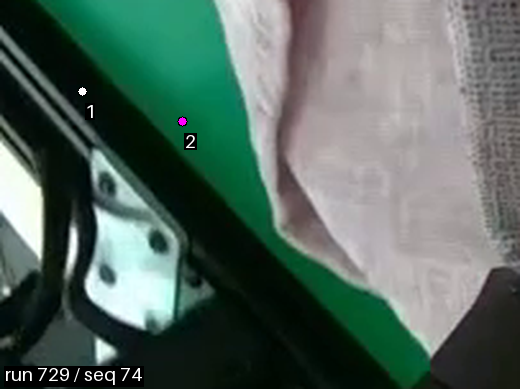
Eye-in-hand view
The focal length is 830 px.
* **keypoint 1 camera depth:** 31.9 cm
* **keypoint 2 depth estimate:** 29.5 cm
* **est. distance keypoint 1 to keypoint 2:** 4.6 cm
